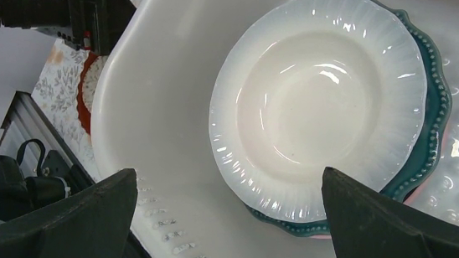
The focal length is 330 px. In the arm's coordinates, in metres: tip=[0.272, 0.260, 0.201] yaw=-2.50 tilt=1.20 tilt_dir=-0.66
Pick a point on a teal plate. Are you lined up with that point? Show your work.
Teal plate: at (420, 163)
Spot straight below the gripper: (317, 190)
Offset right in the image ≈ 0.067 m
Offset up in the image ≈ 0.016 m
Image right, in the arm's axes = (cos(yaw), sin(yaw)) = (cos(-2.50), sin(-2.50)) = (-0.801, -0.598)
Image up, in the arm's axes = (-sin(yaw), cos(yaw)) = (0.598, -0.801)
Move = offset right × image right + offset up × image up = 0.067 × (-0.801, -0.598) + 0.016 × (0.598, -0.801) = (-0.044, -0.053) m
Goal = tip + move = (0.272, 0.260) + (-0.044, -0.053) = (0.228, 0.207) m
Length of the move = √((-0.044)² + (-0.053)²) = 0.069 m
Lined up (within 0.02 m)? 0.069 ≥ 0.02, so no
